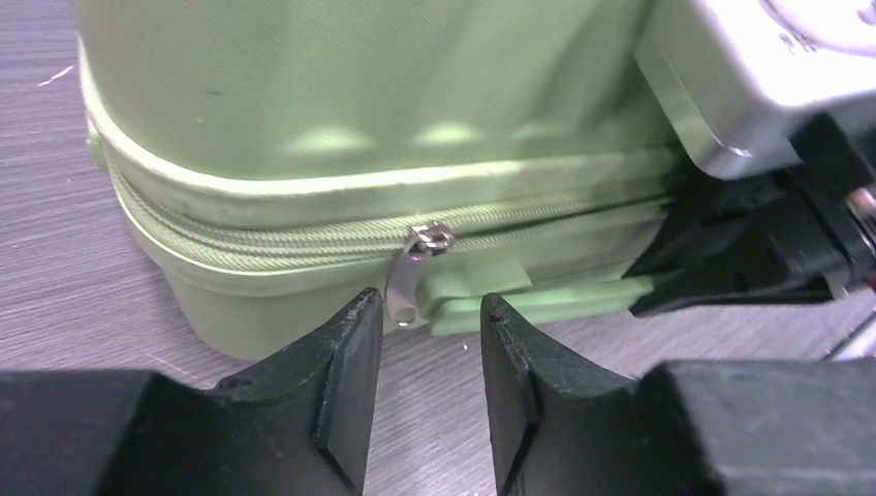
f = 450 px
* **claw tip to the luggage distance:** 70 millimetres.
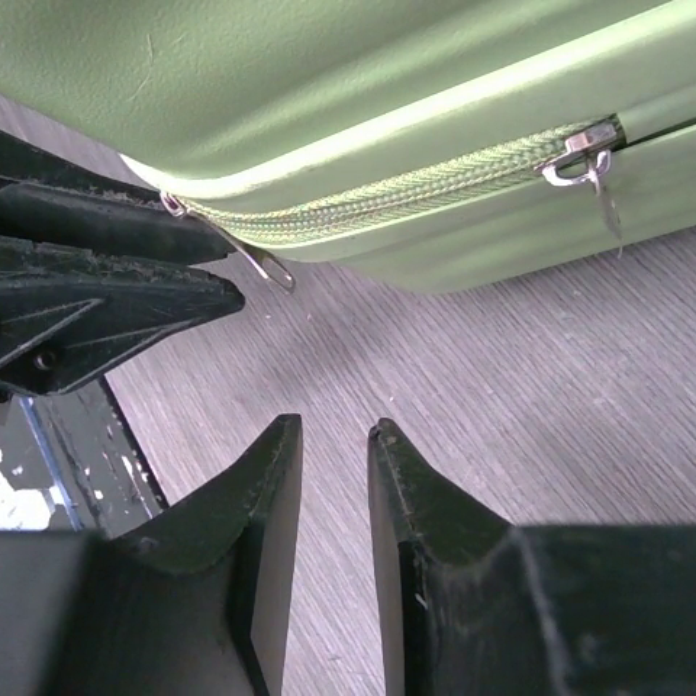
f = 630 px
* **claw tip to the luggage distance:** 71 millimetres.
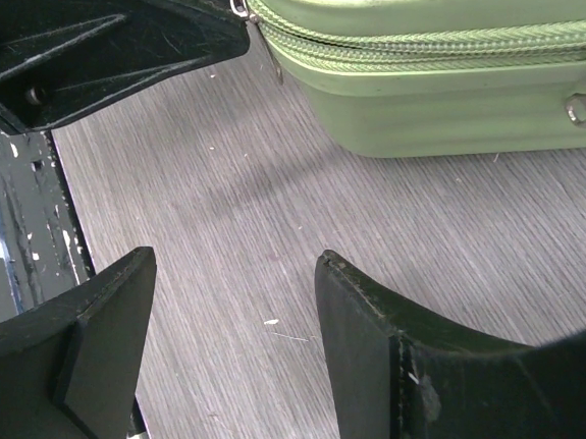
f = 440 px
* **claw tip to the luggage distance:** 89 millimetres.
